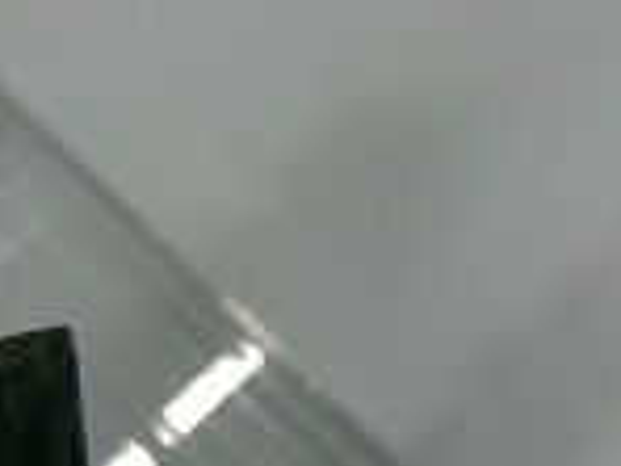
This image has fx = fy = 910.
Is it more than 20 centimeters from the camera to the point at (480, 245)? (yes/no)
Yes
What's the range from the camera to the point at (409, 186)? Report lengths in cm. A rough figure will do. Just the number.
27
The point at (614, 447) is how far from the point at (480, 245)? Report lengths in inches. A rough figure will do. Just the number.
3
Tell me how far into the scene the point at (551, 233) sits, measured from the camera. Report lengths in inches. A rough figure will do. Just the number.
10
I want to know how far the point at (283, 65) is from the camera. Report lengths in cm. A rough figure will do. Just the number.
29
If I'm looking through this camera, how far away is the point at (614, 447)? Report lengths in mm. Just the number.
232
